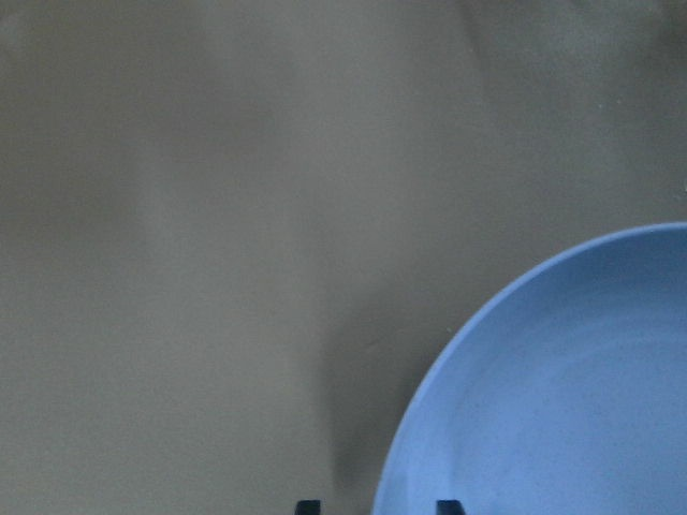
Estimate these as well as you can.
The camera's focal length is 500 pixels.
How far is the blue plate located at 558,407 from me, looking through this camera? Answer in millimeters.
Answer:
178 mm
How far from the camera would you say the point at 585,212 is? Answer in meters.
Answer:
0.195 m
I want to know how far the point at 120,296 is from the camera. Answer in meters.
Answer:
0.182 m
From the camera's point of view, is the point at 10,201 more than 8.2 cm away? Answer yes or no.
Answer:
yes
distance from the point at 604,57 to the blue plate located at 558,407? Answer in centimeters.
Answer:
14.4 cm
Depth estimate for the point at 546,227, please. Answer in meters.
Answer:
0.193 m
